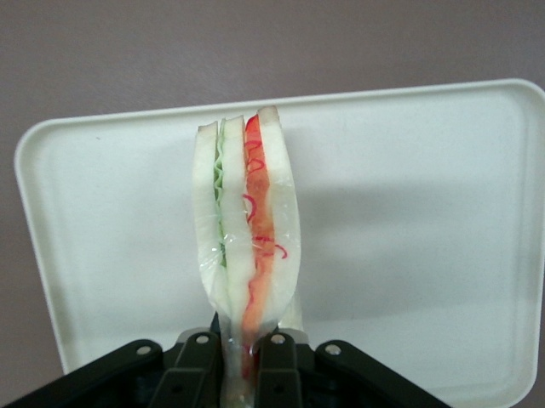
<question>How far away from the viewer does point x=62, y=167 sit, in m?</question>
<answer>0.238 metres</answer>
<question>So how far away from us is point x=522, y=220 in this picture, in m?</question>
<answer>0.257 metres</answer>
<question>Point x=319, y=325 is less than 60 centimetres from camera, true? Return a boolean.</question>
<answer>true</answer>
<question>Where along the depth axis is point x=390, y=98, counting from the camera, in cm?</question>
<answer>23.8 centimetres</answer>
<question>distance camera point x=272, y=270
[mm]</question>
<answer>131 millimetres</answer>
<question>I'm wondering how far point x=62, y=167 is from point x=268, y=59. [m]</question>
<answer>0.167 metres</answer>
